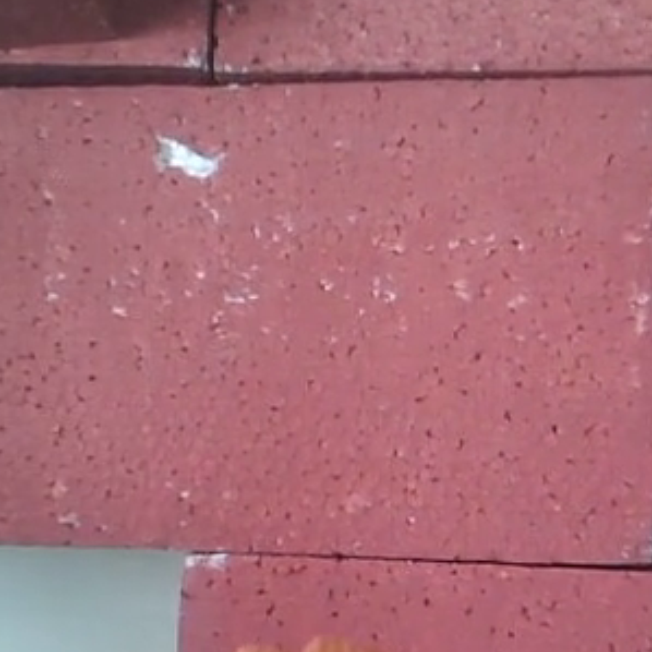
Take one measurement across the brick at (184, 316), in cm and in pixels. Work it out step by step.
True size ≈ 11.5 cm
Edges: (184, 90), (184, 546)
Apparent size = 546 - 90 = 456 px
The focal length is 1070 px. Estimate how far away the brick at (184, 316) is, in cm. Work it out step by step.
Depth = focal length * true size / apparent size = 1070 * 11.5 / 456 = 27.0 cm
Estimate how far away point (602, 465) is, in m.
0.253
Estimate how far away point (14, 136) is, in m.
0.279
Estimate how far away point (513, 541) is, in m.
0.253
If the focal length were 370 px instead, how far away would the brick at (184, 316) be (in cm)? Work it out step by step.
Depth = focal length * true size / apparent size = 370 * 11.5 / 456 = 9.3 cm
